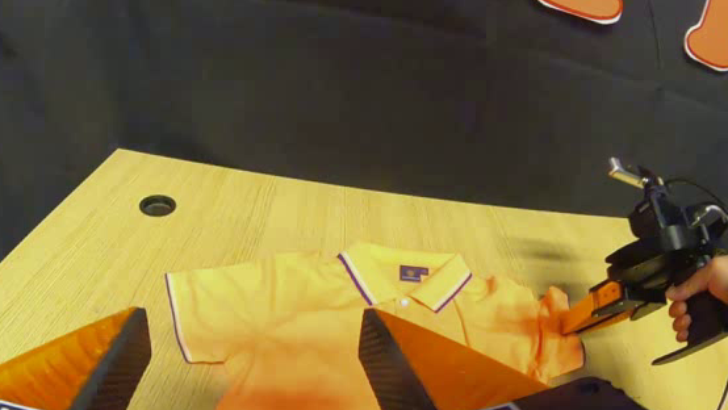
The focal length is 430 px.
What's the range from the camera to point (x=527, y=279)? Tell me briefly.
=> 61.1 centimeters or so.
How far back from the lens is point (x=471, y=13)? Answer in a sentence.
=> That's 55.8 centimeters.
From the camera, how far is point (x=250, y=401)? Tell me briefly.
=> Looks like 36.4 centimeters.
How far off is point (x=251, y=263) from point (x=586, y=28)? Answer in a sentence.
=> My estimate is 65.4 centimeters.
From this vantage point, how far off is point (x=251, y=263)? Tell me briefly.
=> About 54.7 centimeters.
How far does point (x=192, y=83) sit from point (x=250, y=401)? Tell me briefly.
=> About 55.1 centimeters apart.
